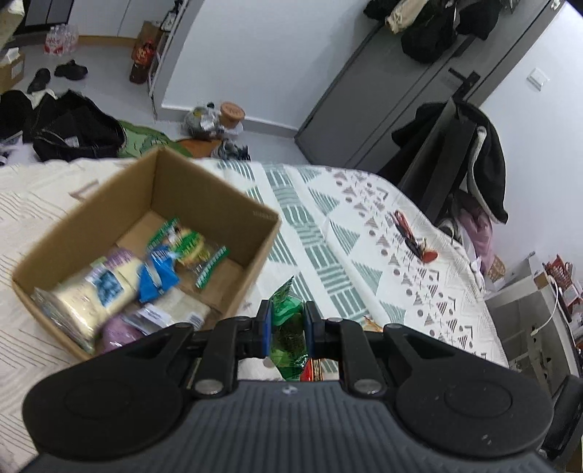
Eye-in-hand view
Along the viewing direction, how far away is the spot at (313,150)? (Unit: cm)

Roughly 160.4 cm.

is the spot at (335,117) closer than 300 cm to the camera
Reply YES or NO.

YES

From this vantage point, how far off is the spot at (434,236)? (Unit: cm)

About 63.1 cm from the camera.

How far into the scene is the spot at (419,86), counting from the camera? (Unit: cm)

The depth is 104.1 cm.

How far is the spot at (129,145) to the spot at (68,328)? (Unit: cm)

approx 104.3 cm

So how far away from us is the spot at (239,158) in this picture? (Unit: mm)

Approximately 1054 mm.

